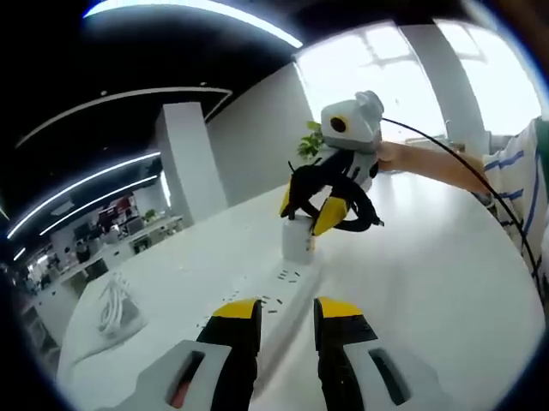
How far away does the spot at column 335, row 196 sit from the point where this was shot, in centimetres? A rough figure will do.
Approx. 22 centimetres
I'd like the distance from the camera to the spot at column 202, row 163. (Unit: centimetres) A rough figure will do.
Approx. 245 centimetres
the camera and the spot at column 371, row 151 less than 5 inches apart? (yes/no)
No
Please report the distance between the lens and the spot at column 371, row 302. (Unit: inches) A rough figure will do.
Approx. 6 inches
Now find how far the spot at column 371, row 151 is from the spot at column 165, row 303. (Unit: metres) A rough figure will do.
Approx. 0.37 metres
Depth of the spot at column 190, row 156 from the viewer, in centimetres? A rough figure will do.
Approx. 230 centimetres
